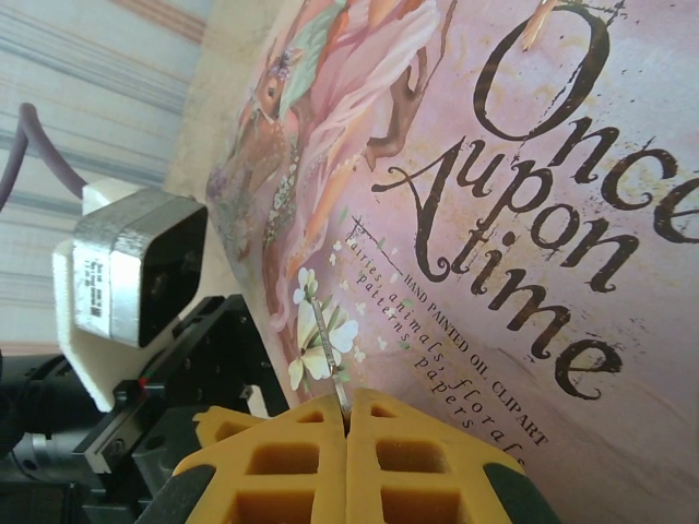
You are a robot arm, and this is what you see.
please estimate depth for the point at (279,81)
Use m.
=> 0.169 metres
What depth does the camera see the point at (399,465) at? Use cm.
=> 7.4 centimetres
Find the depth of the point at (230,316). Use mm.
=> 190 millimetres
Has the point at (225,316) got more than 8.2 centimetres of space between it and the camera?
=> Yes
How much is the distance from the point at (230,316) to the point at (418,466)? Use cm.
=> 13.3 centimetres
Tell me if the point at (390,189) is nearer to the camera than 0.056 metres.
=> No
